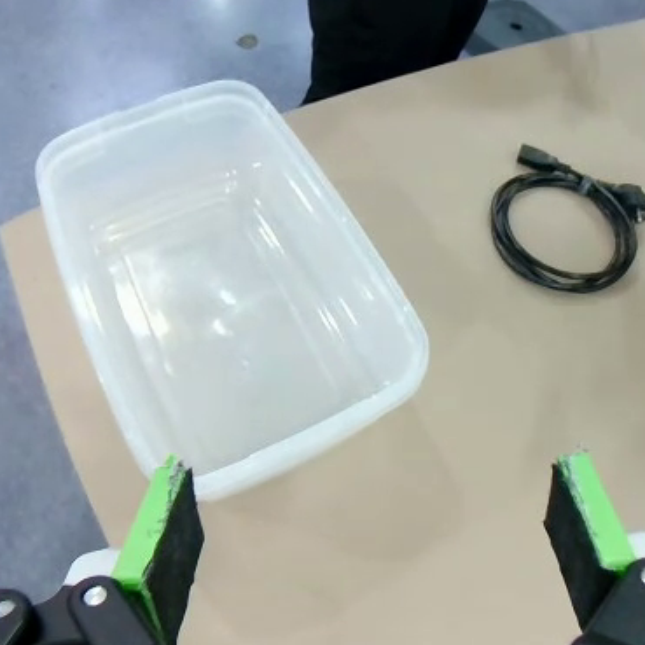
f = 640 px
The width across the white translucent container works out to 21 cm.
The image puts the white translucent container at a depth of 53 cm.
